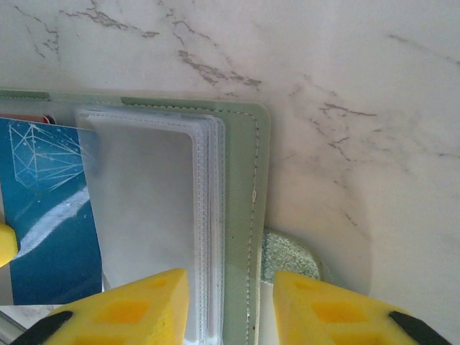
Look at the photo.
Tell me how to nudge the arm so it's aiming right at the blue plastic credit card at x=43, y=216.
Slide 7.7 cm left and 0.8 cm up.
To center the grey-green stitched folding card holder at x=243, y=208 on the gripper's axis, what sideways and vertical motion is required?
The sideways and vertical offset from the gripper's axis to the grey-green stitched folding card holder at x=243, y=208 is 0.4 cm right and 2.3 cm up.
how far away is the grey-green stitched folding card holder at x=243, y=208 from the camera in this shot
It's 9.3 cm away.
